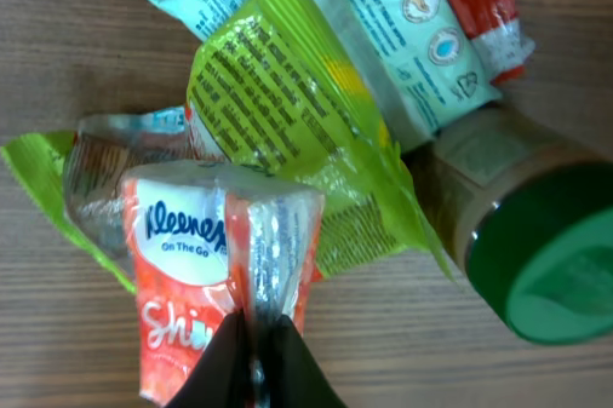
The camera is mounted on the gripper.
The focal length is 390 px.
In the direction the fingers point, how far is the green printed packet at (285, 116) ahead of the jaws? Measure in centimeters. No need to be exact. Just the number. 5
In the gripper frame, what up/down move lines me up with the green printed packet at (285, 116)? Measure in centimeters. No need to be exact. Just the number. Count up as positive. 4
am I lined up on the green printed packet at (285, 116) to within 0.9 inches no
